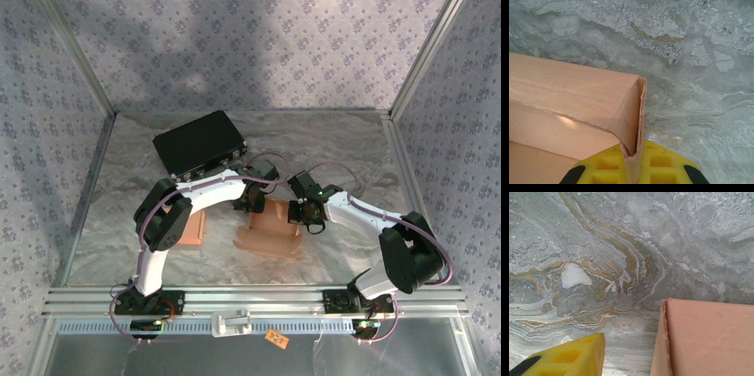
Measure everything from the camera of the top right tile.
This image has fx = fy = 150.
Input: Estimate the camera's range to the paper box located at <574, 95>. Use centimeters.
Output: ~7.9 centimeters.
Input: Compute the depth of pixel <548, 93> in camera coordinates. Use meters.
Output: ~0.079 meters.
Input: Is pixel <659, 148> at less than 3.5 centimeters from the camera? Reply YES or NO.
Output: NO.
